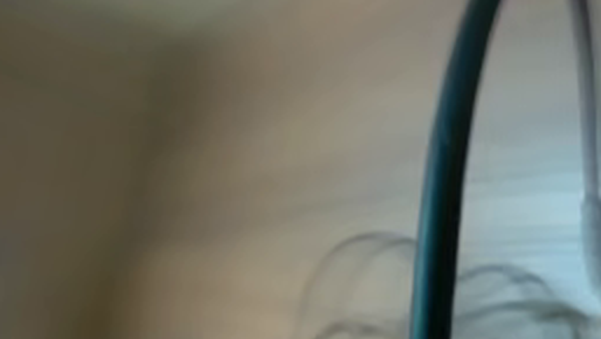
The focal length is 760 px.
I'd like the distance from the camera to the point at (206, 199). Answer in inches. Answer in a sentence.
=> Relative to the camera, the point at (206, 199) sits at a depth of 30.9 in.
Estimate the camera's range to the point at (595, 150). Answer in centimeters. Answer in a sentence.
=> The point at (595, 150) is at a depth of 39.1 cm.
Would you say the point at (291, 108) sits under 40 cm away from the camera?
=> No
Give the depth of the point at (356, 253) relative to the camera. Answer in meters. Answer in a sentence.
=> From the lens, the point at (356, 253) is about 0.549 m away.
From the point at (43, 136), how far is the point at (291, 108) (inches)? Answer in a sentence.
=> The distance of the point at (43, 136) from the point at (291, 108) is about 18.3 in.
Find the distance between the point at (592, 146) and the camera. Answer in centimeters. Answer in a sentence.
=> The point at (592, 146) lies at roughly 39.4 cm from the camera.
